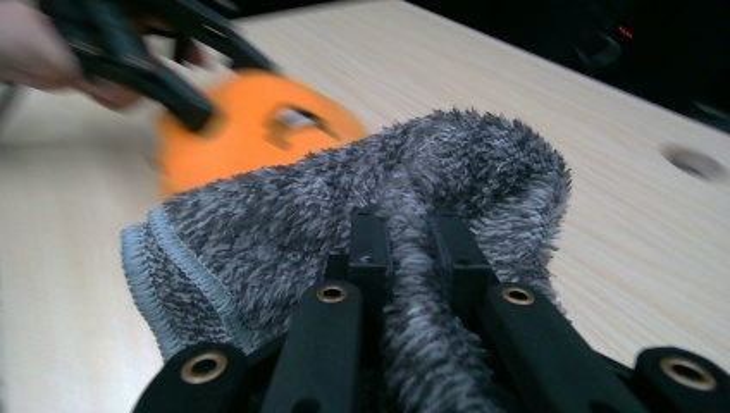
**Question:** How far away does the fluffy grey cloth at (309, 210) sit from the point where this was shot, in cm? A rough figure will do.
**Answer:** 12

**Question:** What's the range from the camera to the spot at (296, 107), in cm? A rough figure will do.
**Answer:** 21

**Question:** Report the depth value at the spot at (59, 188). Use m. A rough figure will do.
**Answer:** 0.29

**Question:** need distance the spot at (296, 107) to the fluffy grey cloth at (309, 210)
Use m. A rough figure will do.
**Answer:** 0.11

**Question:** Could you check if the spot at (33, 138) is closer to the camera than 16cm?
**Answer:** no

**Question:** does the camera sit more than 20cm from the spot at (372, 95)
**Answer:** yes

